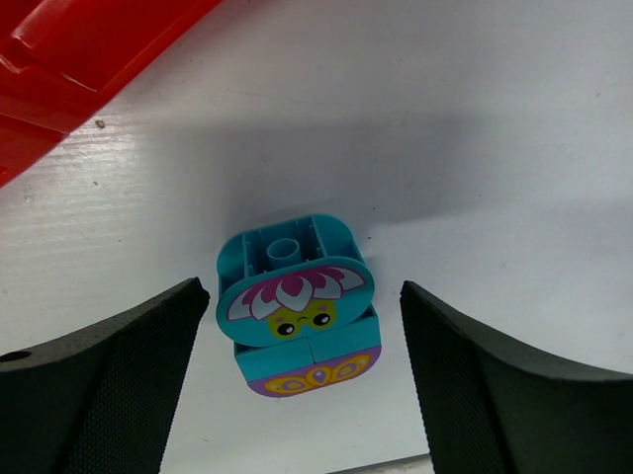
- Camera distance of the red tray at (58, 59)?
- ~80 mm.
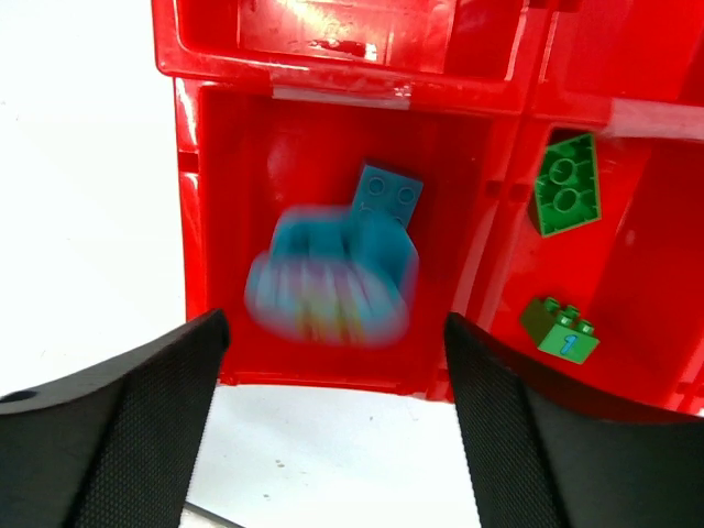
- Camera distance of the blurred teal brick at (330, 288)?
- ~173 mm.
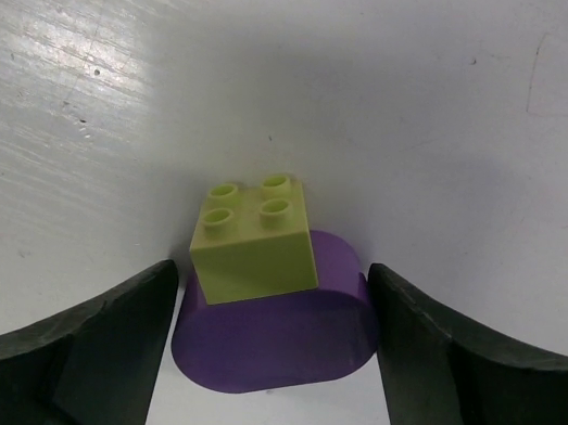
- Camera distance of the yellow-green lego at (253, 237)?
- ~110 mm.
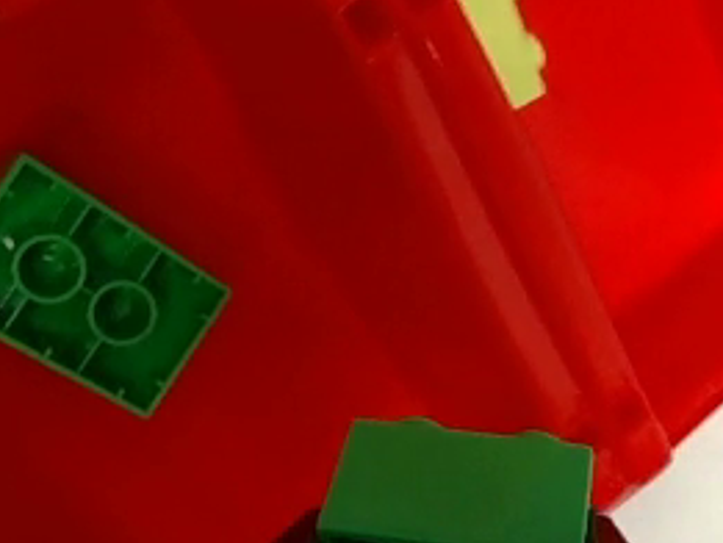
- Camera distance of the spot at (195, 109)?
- ~237 mm.
